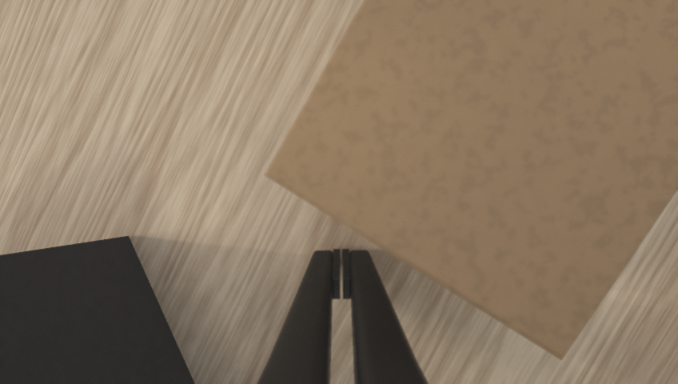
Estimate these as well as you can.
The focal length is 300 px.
Q: In this wrist-cam shot, is the box near column 498, row 146 right of the fingers?
[1] No
[2] Yes
A: 2
Q: gripper pushed 3 centimetres where it points... still short of the spot at column 213, row 16?
[1] Yes
[2] No
A: 1
Q: Shift the hand to face the spot at column 213, row 16: how much over and up or down?
[1] left 5.1 centimetres and down 8.0 centimetres
[2] left 5.1 centimetres and up 8.0 centimetres
[3] right 5.1 centimetres and up 8.0 centimetres
[4] right 5.1 centimetres and down 8.0 centimetres
A: 2
Q: How far does the spot at column 247, row 156 sit to either side of the jaws?
[1] left 3.6 centimetres
[2] right 3.6 centimetres
A: 1
Q: How much lateral travel brings the tool tip in line with the spot at column 155, row 6?
[1] right 7.6 centimetres
[2] left 7.6 centimetres
A: 2
